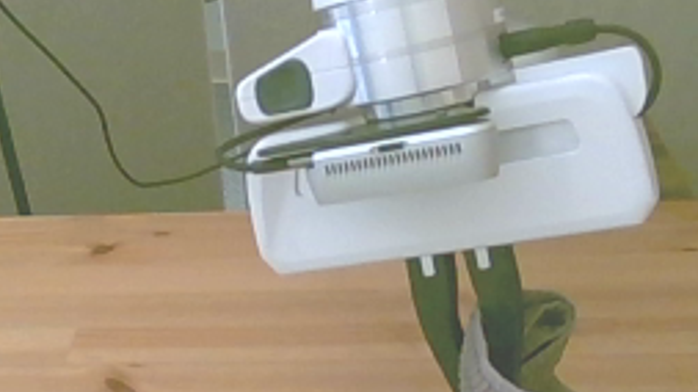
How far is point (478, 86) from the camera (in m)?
0.495
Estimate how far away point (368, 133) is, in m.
0.515
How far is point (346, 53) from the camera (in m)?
0.487
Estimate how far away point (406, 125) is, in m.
0.497
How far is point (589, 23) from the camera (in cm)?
48.4
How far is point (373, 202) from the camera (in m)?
0.528
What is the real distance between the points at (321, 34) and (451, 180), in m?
0.092
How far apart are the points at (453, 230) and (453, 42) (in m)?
0.092
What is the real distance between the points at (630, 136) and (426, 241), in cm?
10.9
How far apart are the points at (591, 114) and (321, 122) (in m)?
0.127
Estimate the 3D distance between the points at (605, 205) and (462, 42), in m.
0.100
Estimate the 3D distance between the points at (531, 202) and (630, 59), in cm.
7.8
